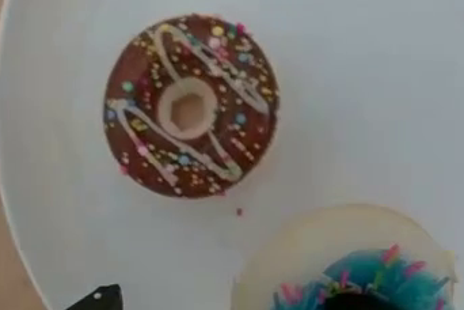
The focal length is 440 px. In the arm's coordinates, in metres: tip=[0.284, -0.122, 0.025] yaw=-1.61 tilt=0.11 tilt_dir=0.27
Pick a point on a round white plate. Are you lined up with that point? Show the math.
Round white plate: at (436, 60)
Spot straight below the gripper: (212, 256)
Offset right in the image ≈ 0.061 m
Offset up in the image ≈ 0.057 m
Image right, in the arm's axes = (cos(yaw), sin(yaw)) = (cos(-1.61), sin(-1.61)) = (-0.039, -0.999)
Image up, in the arm's axes = (-sin(yaw), cos(yaw)) = (0.999, -0.039)
Move = offset right × image right + offset up × image up = 0.061 × (-0.039, -0.999) + 0.057 × (0.999, -0.039) = (0.055, -0.063) m
Target = tip + move = (0.284, -0.122) + (0.055, -0.063) = (0.339, -0.185) m
Length of the move = √(0.055² + (-0.063)²) = 0.084 m
Lined up (within 0.02 m)? 0.084 ≥ 0.02, so no
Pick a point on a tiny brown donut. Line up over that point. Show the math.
Tiny brown donut: at (191, 87)
Spot straight below the gripper: (212, 256)
Offset right in the image ≈ -0.006 m
Offset up in the image ≈ 0.050 m
Image right, in the arm's axes = (cos(yaw), sin(yaw)) = (cos(-1.61), sin(-1.61)) = (-0.039, -0.999)
Image up, in the arm's axes = (-sin(yaw), cos(yaw)) = (0.999, -0.039)
Move = offset right × image right + offset up × image up = -0.006 × (-0.039, -0.999) + 0.050 × (0.999, -0.039) = (0.050, 0.004) m
Target = tip + move = (0.284, -0.122) + (0.050, 0.004) = (0.334, -0.118) m
Length of the move = √(0.050² + 0.004²) = 0.050 m
Lined up already (within 0.02 m)? 0.050 ≥ 0.02, so no
